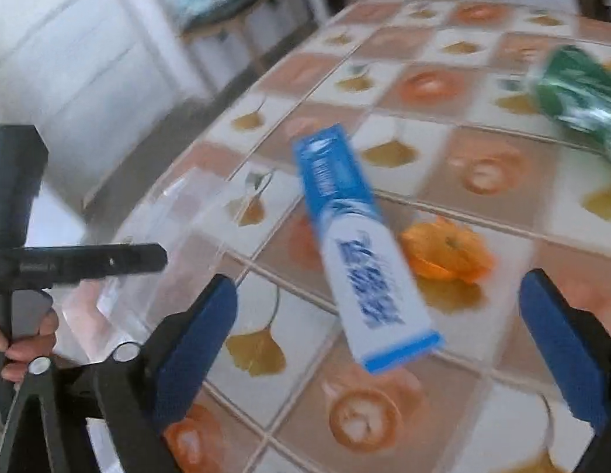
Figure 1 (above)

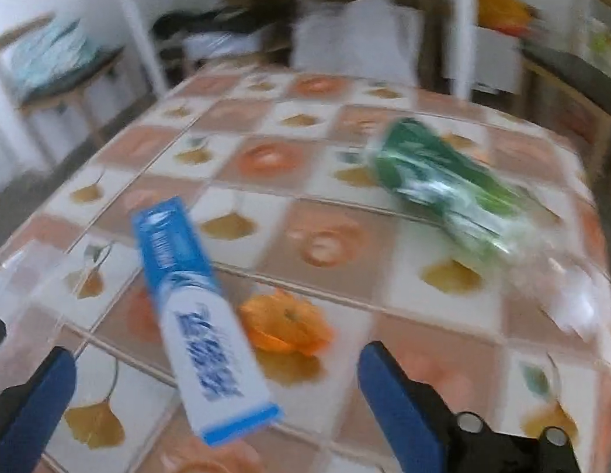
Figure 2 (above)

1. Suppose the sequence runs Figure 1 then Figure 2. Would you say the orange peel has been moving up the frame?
no
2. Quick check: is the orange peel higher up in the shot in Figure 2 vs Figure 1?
no
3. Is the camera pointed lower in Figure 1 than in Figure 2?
yes
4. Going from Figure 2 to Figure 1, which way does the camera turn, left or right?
left
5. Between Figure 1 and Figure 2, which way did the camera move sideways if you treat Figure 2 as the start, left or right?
left
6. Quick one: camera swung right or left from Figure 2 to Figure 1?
left
